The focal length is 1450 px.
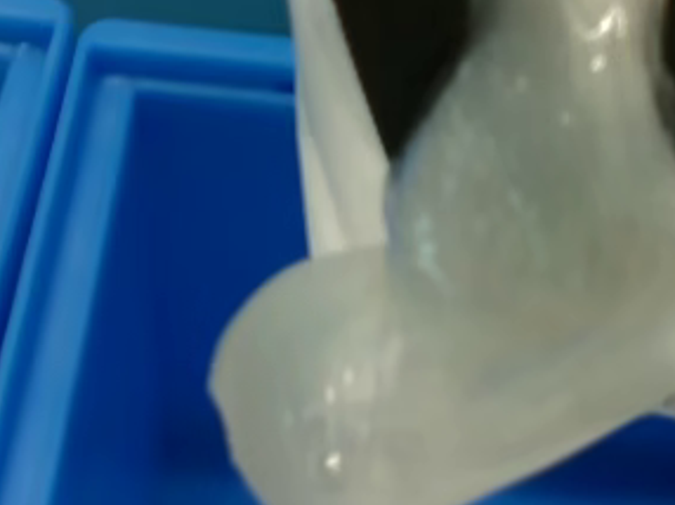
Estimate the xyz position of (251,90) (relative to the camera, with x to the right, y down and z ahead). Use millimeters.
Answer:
(-16, -30, 277)

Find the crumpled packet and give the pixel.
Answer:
(541,324)

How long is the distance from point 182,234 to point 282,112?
0.139 feet

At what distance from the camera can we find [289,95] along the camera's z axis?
276mm

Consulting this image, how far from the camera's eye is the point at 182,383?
0.346 m

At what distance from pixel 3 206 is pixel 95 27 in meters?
0.042

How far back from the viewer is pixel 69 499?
0.788 ft

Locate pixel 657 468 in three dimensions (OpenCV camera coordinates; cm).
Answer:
(8.3, 5.6, 37.2)

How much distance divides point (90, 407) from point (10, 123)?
0.052 m

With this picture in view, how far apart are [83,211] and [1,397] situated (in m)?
0.042

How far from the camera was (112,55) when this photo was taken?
0.893 feet

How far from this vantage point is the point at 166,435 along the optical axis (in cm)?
35.8

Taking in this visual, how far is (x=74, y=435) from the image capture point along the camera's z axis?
0.242 metres

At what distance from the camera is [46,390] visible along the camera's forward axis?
0.778ft

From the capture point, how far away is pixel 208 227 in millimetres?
304
